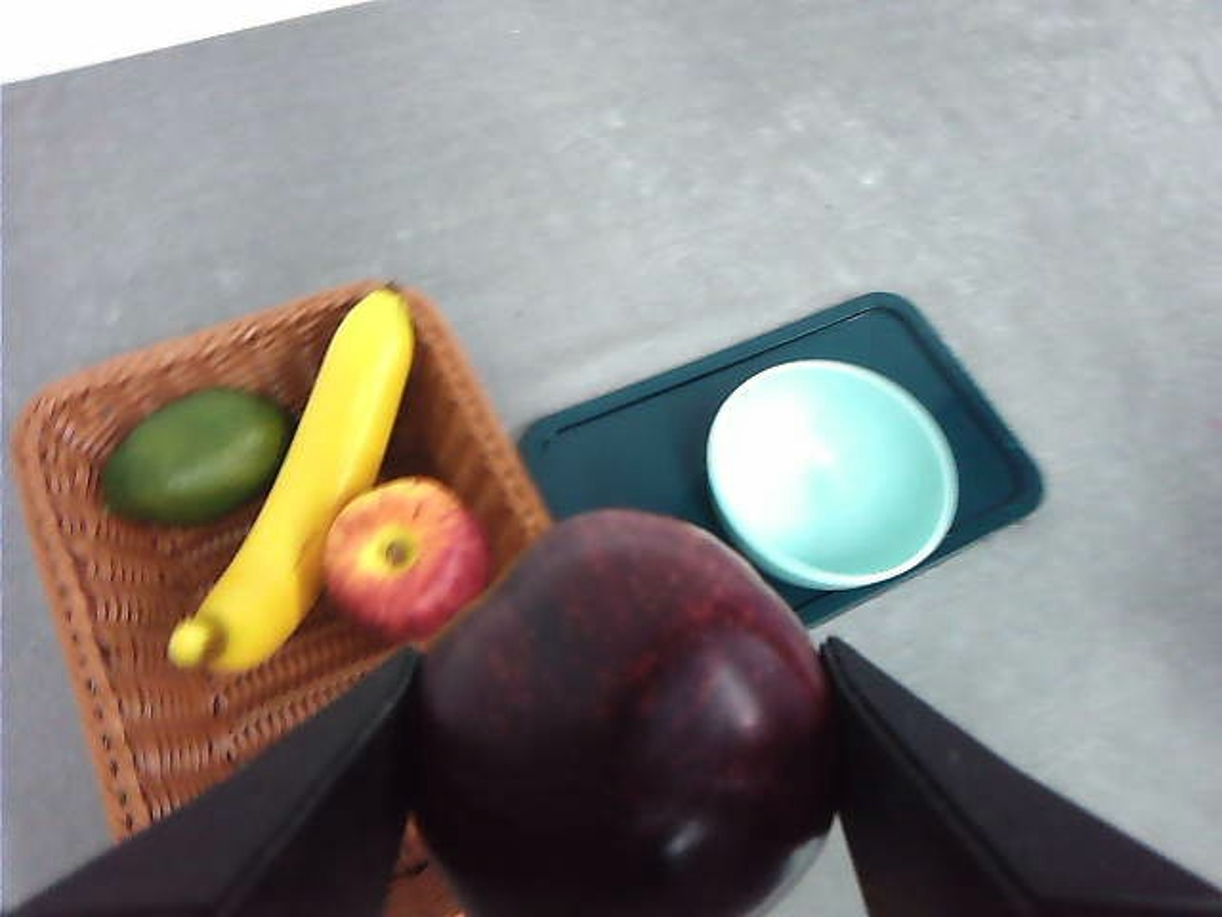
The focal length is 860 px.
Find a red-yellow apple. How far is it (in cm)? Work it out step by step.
Position in the image: (405, 558)
Edges: (346, 612), (461, 505)
Span in the image = √((461 - 346)² + (612 - 505)²) = 157 px
Real span ≈ 6.3 cm
Distance from the camera = focal length · real span / span in the image = 860 · 6.3 / 157 = 34.5 cm
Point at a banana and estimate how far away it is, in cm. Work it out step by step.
Position in the image: (270, 587)
Edges: (215, 669), (408, 311)
Span in the image = √((408 - 215)² + (669 - 311)²) = 407 px
Real span ≈ 18.1 cm
Distance from the camera = focal length · real span / span in the image = 860 · 18.1 / 407 = 38.2 cm
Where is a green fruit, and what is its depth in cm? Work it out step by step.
Position in the image: (205, 453)
Edges: (169, 403), (224, 514)
Span in the image = √((224 - 169)² + (514 - 403)²) = 124 px
Real span ≈ 5.5 cm
Distance from the camera = focal length · real span / span in the image = 860 · 5.5 / 124 = 38.1 cm
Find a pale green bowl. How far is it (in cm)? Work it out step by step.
Position in the image: (833, 478)
Edges: (714, 502), (947, 444)
Span in the image = √((947 - 714)² + (502 - 444)²) = 240 px
Real span ≈ 12.2 cm
Distance from the camera = focal length · real span / span in the image = 860 · 12.2 / 240 = 43.7 cm
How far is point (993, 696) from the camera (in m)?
0.44
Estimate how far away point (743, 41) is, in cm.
64.7
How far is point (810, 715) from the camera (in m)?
0.10
